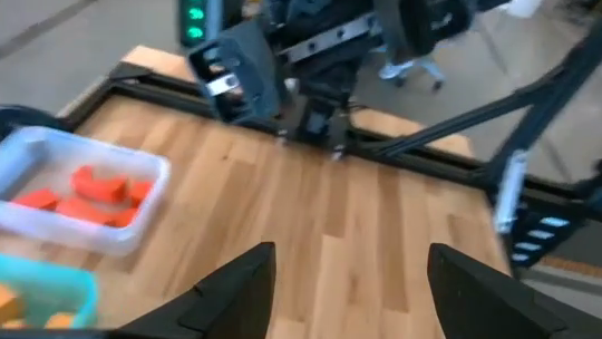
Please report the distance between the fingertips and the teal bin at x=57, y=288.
40.2cm
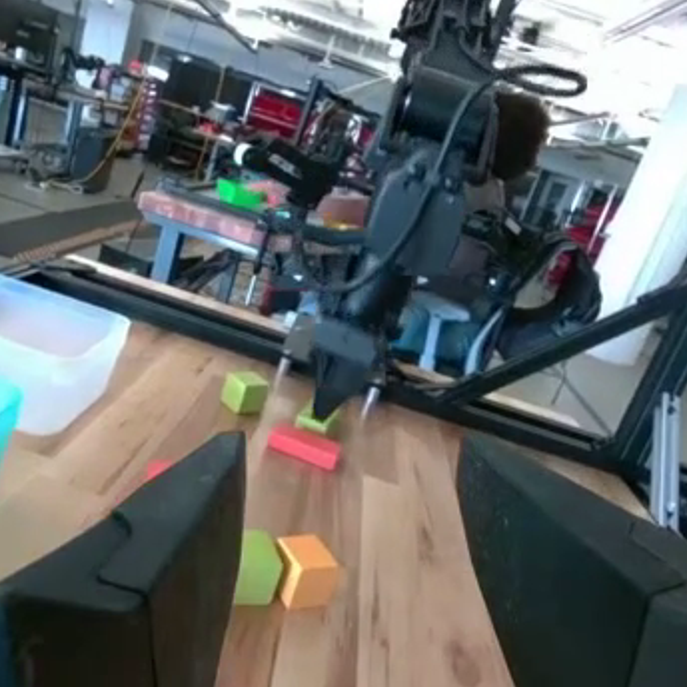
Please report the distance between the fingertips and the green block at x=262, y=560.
27.2cm
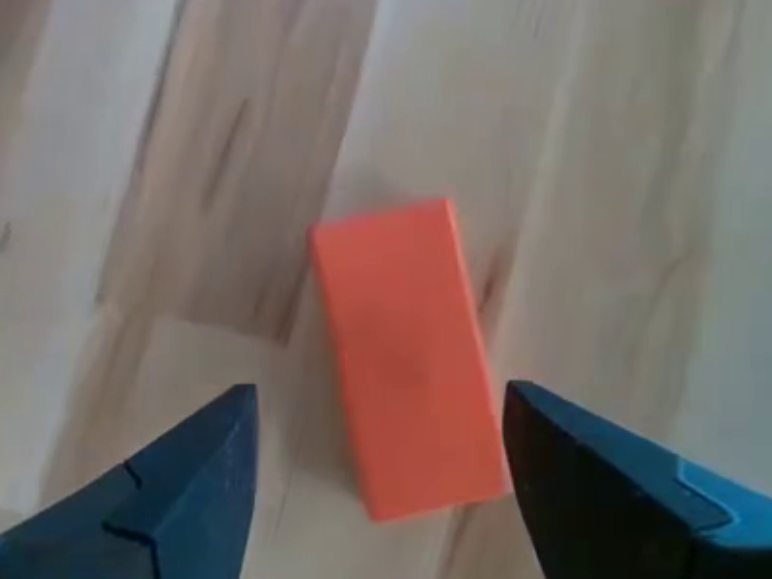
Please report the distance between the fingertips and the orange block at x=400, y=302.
2.5cm
